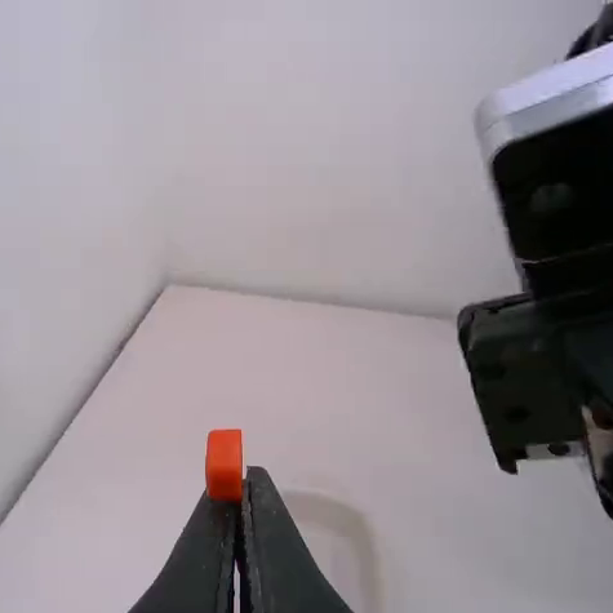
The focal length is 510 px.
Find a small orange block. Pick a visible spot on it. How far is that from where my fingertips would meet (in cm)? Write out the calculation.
Where the fingertips would meet: pixel (239, 497), depth ≈ 9.5 cm
Small orange block: pixel (223, 462), depth ≈ 7.6 cm
Forward = object depth − fingertip depth = 7.6 − 9.5 = -1.9 cm
Right of the fingertips ≈ -0.2 cm
Down from the fingertips ≈ -1.2 cm
Straight-line distance = √(forward² + right² + down²) = √((-1.9)² + (-0.2)² + (-1.2)²) = 2.3 cm
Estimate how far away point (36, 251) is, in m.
0.572
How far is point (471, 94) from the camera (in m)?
0.785
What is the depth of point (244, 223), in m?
0.966
